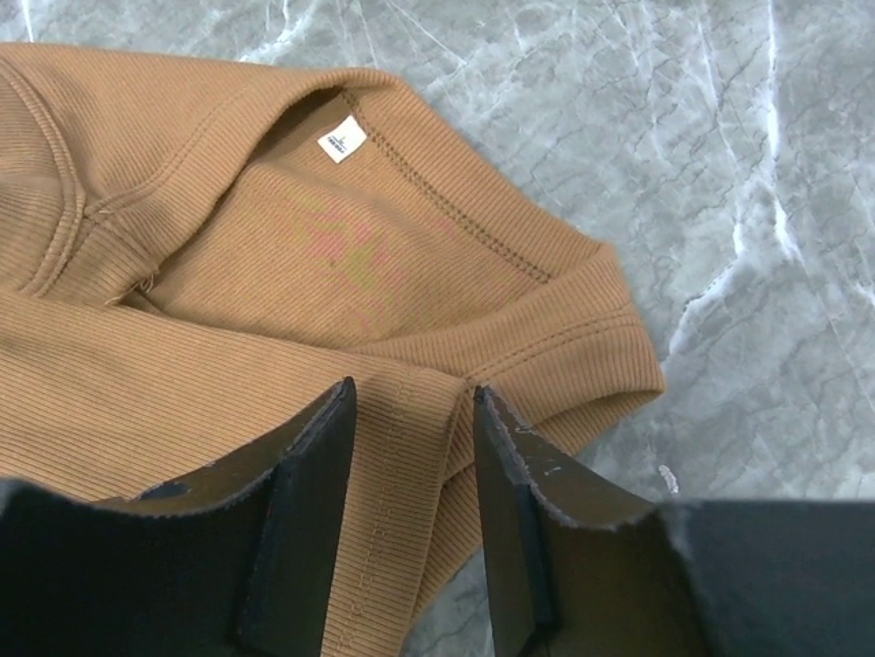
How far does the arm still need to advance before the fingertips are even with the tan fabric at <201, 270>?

4.9 cm from the fingertips.

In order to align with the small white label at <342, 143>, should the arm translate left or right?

Left, that's it.

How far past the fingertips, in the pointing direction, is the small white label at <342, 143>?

It's 8.8 cm.

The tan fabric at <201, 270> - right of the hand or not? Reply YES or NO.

NO

